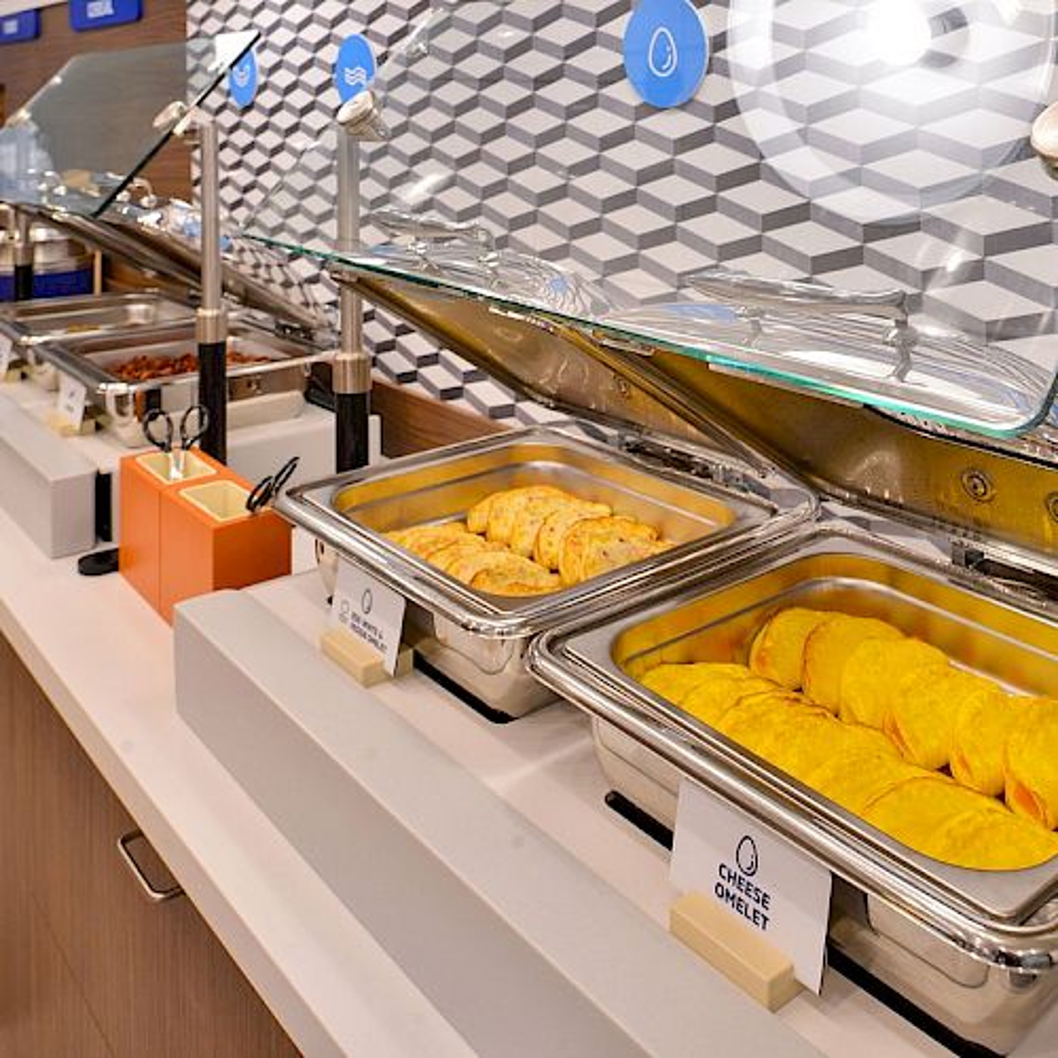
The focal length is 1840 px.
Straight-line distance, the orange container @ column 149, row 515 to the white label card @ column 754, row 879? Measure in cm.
~88.5 centimeters
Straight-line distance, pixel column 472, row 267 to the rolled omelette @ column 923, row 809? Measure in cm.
~49.2 centimeters
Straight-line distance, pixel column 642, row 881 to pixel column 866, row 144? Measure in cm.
~49.1 centimeters
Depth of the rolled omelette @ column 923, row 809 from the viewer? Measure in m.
~1.126 meters
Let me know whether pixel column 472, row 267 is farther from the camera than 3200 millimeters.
no
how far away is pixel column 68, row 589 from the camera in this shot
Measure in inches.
~73.8 inches
